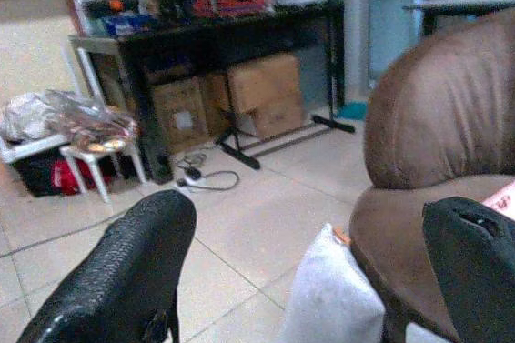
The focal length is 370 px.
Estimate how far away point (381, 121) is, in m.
0.79
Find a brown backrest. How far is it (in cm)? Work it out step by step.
Position in the image: (473, 103)
Opposite edges: (459, 27), (479, 173)
Apparent span = √((479 - 459)² + (173 - 27)²) = 147 px
Real span ≈ 33.8 cm
Distance from the camera = focal length · real span / apparent span = 370 · 33.8 / 147 = 85.1 cm
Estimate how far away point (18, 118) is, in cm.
172.5
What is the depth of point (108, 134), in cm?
160.6
